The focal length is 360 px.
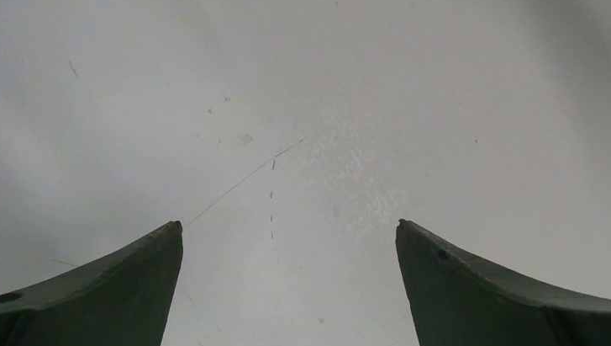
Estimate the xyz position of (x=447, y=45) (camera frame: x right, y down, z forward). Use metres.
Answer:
(0.105, -0.095, 0.274)

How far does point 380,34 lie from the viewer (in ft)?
0.842

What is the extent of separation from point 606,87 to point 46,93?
43.0cm

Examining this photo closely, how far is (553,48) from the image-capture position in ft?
1.005

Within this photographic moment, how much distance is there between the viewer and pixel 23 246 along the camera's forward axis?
194 millimetres

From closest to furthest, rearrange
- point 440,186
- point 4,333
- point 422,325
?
point 4,333
point 422,325
point 440,186

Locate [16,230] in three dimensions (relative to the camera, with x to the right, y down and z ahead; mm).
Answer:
(-161, 32, 193)

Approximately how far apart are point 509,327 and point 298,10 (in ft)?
0.719

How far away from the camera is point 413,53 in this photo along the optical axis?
0.871 feet

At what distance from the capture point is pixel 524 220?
1.005 ft

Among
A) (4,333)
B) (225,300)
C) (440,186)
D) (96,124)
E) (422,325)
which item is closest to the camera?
(4,333)

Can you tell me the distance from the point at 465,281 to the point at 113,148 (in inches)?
7.70

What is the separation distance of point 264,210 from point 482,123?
0.606 ft

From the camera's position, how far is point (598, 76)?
1.062 feet

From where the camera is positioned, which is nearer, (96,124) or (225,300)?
(96,124)

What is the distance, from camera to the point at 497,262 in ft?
0.983

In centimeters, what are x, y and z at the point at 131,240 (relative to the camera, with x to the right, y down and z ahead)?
(-10.5, 4.0, 21.2)

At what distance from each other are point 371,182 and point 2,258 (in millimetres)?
229

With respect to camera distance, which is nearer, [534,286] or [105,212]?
[534,286]

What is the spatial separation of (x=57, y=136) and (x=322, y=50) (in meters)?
0.169

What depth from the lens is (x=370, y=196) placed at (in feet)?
0.854

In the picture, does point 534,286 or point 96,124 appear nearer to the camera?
point 534,286

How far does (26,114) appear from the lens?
7.58 inches
